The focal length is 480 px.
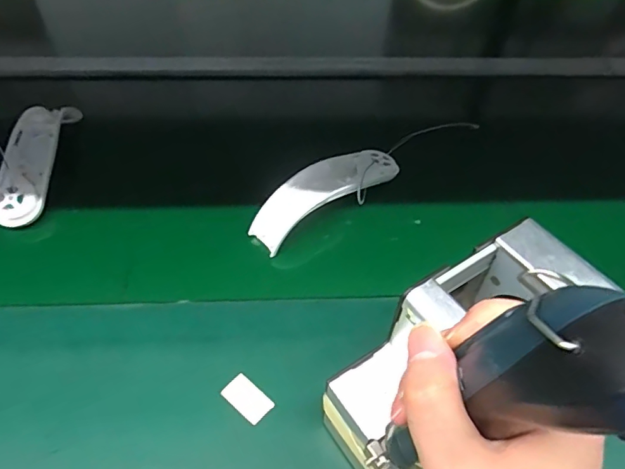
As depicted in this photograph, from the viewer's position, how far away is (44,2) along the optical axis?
0.97 metres

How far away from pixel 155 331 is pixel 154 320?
0.033 feet

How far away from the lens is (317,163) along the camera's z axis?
534mm

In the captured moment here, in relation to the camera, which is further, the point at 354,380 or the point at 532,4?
the point at 532,4

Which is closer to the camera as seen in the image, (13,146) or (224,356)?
(224,356)

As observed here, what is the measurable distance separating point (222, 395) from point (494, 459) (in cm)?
27.7

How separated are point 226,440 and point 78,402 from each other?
129 millimetres

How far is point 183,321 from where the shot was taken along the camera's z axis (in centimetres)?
44.0

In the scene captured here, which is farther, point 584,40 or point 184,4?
point 584,40

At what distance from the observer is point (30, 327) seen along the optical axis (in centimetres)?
43.4

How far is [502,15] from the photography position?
1.05 metres

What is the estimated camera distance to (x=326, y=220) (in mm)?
541

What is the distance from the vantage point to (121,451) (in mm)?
379

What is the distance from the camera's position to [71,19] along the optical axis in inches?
40.68

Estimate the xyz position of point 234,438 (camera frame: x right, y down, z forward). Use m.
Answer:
(-0.063, 0.164, 0.388)

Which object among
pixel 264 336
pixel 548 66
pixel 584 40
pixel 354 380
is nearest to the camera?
pixel 354 380

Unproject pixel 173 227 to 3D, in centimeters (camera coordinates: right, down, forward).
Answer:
(-15.9, -0.8, 55.3)

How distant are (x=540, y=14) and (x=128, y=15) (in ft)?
2.94

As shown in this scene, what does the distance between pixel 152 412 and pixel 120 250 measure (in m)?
0.22

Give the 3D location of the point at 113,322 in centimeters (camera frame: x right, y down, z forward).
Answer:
(-18.2, 8.0, 43.9)

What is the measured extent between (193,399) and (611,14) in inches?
45.74

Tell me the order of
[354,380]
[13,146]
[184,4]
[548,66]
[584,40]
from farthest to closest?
[584,40], [184,4], [548,66], [13,146], [354,380]

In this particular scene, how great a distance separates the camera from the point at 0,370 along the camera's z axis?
0.41 meters
